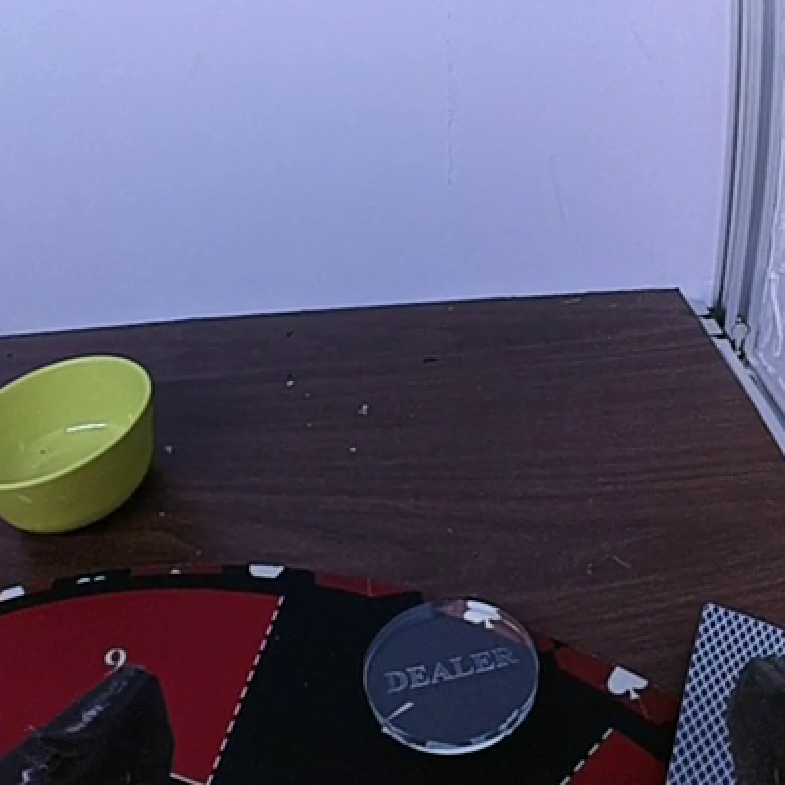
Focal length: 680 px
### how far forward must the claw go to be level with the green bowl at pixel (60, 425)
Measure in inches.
9.1

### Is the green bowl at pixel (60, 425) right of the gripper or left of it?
left

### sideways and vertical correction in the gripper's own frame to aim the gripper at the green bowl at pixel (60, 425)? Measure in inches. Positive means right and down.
[-8.5, 3.4]

